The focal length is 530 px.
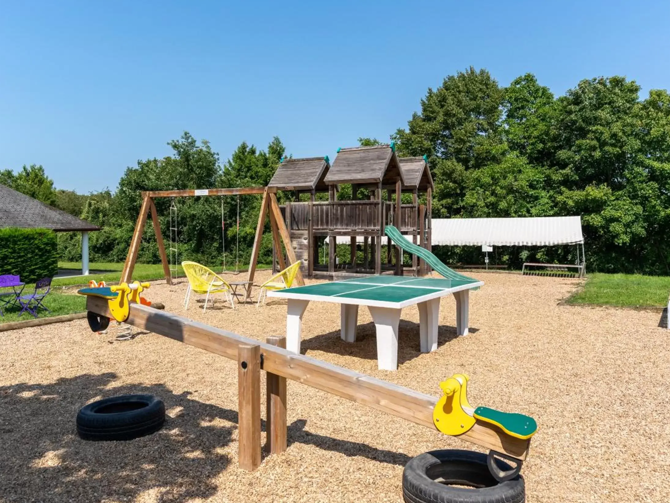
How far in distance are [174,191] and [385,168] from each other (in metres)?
7.21

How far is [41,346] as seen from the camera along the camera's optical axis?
8.36 m

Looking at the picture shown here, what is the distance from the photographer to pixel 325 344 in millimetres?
8671

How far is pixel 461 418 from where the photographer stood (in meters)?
3.06

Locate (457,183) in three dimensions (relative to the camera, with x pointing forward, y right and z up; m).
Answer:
(32.32, 7.50, 4.20)

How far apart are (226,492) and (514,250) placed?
2877 centimetres

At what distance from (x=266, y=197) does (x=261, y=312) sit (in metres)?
3.53

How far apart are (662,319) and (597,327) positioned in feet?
5.98

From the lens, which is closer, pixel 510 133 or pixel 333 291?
pixel 333 291

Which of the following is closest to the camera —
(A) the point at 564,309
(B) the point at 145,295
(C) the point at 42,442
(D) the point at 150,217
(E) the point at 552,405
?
(C) the point at 42,442

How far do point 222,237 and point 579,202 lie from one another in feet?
63.9

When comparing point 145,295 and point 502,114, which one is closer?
point 145,295

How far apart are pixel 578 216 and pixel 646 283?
8037 millimetres

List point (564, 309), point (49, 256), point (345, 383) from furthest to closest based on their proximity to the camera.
1. point (49, 256)
2. point (564, 309)
3. point (345, 383)

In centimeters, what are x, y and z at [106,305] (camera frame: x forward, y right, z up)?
(551, -241, -57)

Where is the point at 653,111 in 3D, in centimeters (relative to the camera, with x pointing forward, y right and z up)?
(2700, 1624, 713)

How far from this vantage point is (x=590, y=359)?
7748 millimetres

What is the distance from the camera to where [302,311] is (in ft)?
25.0

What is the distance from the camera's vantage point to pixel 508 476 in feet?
10.7

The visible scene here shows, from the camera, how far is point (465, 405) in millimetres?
3089

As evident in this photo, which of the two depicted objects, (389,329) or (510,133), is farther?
(510,133)

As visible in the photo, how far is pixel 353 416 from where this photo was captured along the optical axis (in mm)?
5318

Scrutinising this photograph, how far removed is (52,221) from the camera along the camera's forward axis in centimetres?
2162
